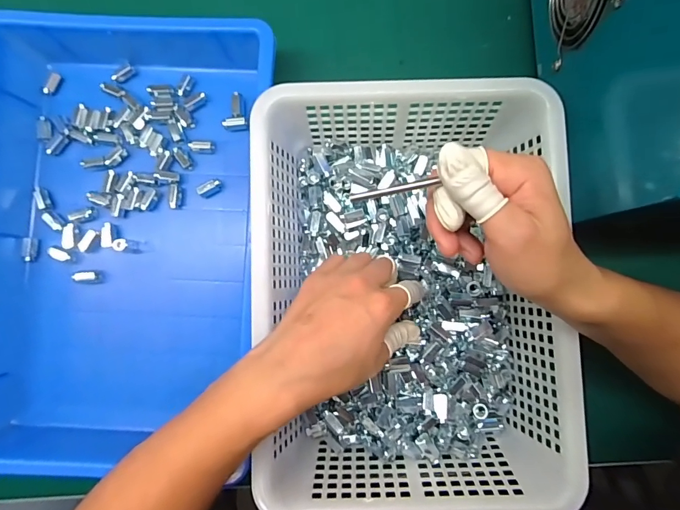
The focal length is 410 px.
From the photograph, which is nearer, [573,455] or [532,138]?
[573,455]

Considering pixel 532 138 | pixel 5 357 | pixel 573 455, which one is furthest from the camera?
pixel 5 357

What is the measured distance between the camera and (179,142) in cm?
38.8

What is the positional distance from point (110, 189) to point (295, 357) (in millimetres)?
255

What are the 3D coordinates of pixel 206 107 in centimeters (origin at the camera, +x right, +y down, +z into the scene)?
(-12.7, -14.1, 39.2)

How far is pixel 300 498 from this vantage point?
0.302 meters

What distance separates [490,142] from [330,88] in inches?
5.96

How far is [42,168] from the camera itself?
1.296 feet

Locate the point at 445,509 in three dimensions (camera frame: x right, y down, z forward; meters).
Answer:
(0.074, 0.178, 0.290)

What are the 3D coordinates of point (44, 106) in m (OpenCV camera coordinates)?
(-0.281, -0.142, 0.398)

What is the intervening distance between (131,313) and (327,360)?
0.226 metres

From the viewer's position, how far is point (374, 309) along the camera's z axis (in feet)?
0.908

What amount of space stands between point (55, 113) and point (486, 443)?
497 millimetres

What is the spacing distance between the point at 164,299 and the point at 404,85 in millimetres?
283

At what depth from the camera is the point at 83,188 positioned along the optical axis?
39.7cm

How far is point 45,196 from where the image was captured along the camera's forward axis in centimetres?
39.4

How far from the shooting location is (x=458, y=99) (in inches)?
12.38

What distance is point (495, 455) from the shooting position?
0.340m

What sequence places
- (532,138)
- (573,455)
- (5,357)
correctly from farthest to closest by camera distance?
(5,357)
(532,138)
(573,455)

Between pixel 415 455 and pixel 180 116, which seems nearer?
pixel 415 455

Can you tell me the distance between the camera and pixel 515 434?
34.6 cm

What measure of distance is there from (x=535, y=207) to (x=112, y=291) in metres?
0.365
